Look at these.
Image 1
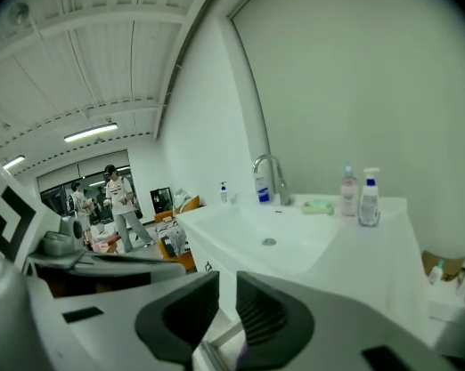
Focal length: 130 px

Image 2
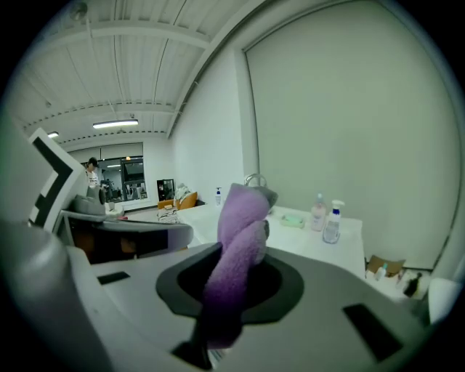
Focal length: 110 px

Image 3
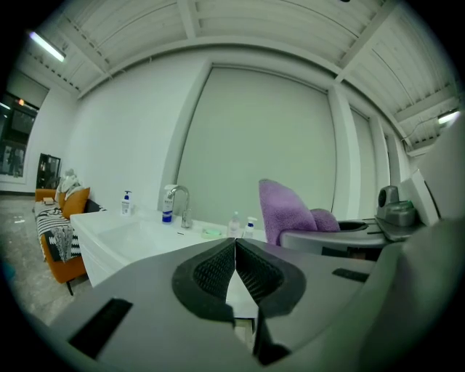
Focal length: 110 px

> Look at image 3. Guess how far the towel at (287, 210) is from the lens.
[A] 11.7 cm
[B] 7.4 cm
A
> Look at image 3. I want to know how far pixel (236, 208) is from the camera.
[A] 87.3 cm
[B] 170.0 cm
A
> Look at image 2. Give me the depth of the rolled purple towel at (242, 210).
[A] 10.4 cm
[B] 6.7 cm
A
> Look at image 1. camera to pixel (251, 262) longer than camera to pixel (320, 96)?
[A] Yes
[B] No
B
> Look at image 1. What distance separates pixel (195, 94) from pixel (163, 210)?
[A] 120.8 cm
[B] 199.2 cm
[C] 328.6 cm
C
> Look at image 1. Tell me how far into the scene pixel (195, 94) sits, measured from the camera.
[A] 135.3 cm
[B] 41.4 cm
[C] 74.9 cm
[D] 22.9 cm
A
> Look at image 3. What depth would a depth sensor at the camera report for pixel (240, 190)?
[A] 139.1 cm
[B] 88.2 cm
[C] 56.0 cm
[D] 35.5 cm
B
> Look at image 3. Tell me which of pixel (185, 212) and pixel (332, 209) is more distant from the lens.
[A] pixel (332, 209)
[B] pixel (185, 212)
A
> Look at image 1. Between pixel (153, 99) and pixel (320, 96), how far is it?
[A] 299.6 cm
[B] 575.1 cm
A
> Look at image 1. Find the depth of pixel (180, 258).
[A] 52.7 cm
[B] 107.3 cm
B
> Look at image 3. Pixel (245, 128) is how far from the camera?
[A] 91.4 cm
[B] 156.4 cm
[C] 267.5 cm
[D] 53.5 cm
A
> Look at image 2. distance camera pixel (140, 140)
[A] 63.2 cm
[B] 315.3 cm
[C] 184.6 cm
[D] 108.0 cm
B
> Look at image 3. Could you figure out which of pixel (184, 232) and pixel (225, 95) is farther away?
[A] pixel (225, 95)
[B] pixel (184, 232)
A
